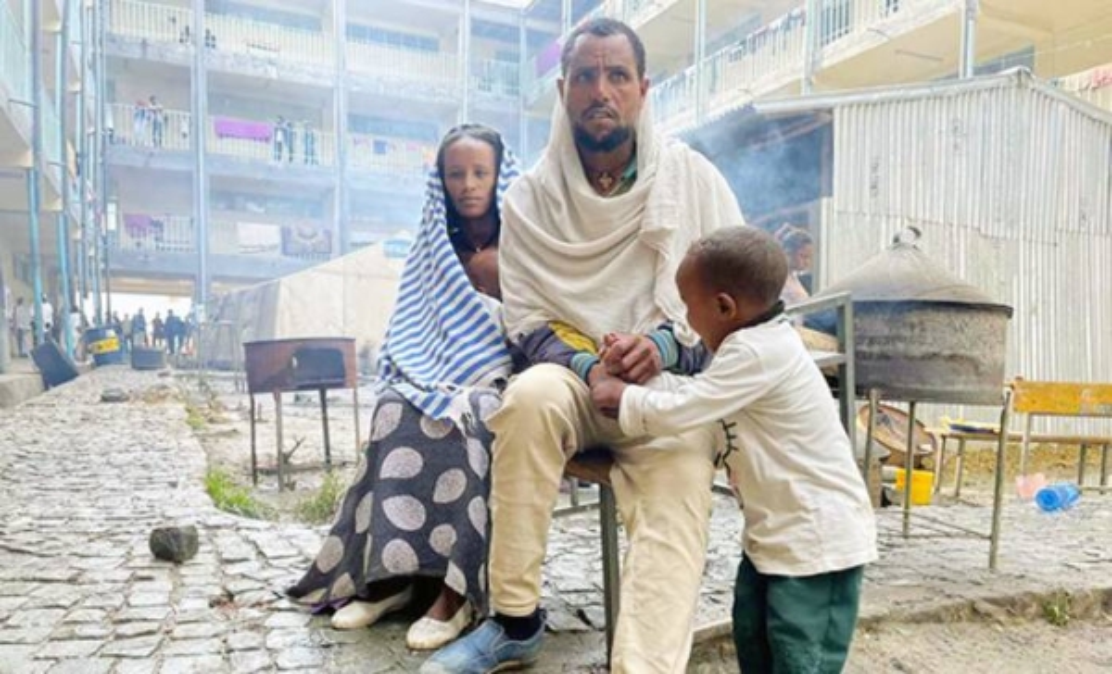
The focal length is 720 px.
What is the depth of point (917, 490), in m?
4.129
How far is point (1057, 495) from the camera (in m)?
4.211
